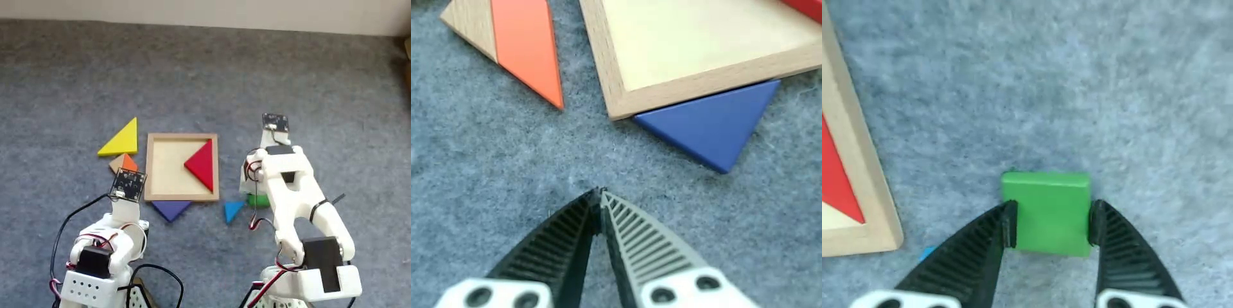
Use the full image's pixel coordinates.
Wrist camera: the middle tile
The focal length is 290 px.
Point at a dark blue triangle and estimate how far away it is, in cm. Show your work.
Location: (707, 125)
Opposite edges: (705, 96), (725, 172)
Apparent span = √((725 - 705)² + (172 - 96)²) = 79 px
True span ≈ 3.3 cm
Depth = focal length × true span / apparent span = 290 × 3.3 / 79 = 12.1 cm
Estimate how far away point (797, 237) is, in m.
0.129
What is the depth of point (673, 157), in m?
0.132
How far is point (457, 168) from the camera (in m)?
0.135
